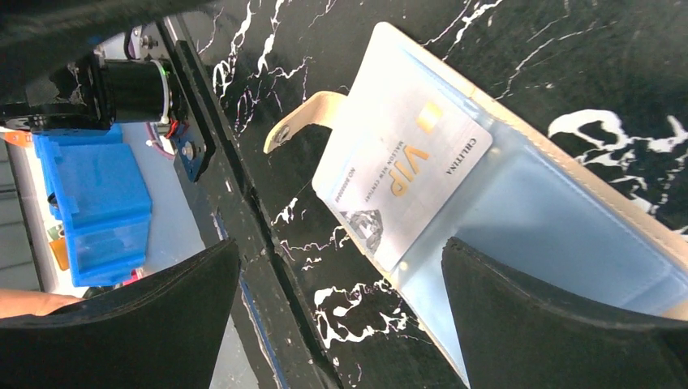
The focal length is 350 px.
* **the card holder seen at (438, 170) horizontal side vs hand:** right
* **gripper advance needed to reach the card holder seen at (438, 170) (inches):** 0.9
